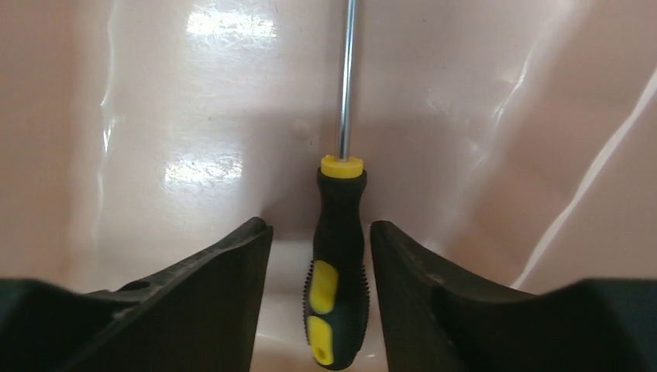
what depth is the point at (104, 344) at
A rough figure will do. Estimated at 4 centimetres.
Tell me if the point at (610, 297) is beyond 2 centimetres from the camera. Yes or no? yes
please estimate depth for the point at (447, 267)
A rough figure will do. The camera is 9 centimetres from the point at (447, 267).
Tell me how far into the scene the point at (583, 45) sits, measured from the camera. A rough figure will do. About 12 centimetres from the camera.
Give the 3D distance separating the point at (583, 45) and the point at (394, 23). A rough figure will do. Looks like 7 centimetres.
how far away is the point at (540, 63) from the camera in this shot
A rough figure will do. The camera is 12 centimetres from the point at (540, 63).
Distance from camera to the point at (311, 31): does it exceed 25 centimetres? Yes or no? no
